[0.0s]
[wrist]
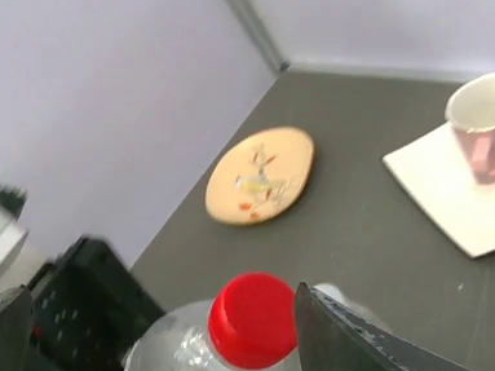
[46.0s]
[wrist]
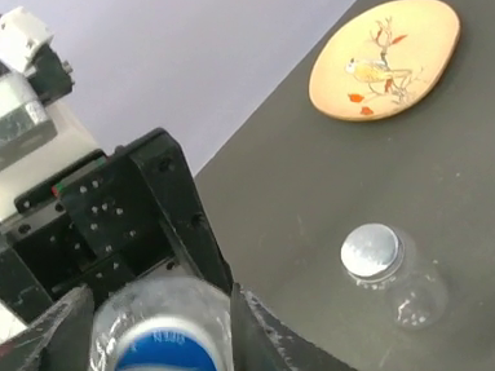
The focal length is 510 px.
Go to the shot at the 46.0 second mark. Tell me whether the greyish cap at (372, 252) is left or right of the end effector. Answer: Right.
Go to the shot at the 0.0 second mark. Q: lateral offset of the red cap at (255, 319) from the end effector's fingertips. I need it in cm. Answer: Right 3.0 cm.
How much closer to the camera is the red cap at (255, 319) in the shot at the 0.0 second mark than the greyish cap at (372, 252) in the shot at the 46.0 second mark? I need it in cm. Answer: 28.4 cm.
